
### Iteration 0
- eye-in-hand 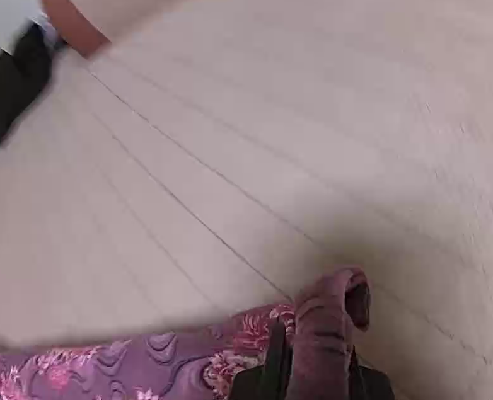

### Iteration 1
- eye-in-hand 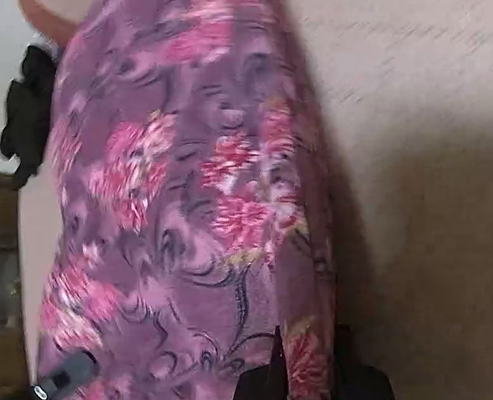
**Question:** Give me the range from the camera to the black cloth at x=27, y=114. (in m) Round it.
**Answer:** about 0.64 m

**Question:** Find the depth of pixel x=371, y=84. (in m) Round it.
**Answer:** about 0.14 m

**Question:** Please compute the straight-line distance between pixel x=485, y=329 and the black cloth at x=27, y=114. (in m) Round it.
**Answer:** about 0.76 m

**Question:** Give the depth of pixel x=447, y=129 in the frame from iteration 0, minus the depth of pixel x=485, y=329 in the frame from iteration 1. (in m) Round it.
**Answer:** 0.09 m

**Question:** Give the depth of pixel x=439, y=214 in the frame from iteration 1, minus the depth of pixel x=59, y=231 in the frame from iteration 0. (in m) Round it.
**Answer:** -0.24 m

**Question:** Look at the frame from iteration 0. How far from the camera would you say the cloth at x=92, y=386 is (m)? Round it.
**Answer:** about 0.22 m

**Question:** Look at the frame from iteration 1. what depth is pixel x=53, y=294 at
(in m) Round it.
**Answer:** about 0.21 m

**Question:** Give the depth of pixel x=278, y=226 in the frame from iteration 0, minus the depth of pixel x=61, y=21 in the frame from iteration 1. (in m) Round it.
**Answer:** -0.33 m

